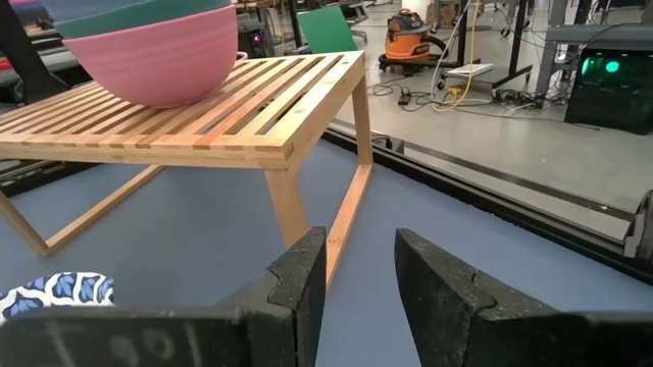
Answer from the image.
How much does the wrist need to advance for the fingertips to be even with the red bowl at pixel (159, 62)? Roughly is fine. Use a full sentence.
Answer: Moving straight along its axis, the tool tip reaches the level of the red bowl at pixel (159, 62) after 7 inches.
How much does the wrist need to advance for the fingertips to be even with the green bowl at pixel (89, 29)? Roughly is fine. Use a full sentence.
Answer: Moving straight along its axis, the tool tip reaches the level of the green bowl at pixel (89, 29) after 7 inches.
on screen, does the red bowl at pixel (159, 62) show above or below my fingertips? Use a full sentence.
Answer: The red bowl at pixel (159, 62) appears above the fingertips in the image.
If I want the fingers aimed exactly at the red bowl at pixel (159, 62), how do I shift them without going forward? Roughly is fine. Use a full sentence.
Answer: Along its own axes, the gripper should go toward the red bowl at pixel (159, 62) by 6 inches to the left and 2 inches up.
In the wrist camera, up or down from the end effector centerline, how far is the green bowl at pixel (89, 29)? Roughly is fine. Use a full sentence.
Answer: The TCP, moving up or down in the tool frame to center on the green bowl at pixel (89, 29), needs to go 3 inches up.
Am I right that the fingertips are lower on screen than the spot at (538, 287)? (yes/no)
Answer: No.
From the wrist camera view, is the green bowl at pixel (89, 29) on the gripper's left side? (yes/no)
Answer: Yes.
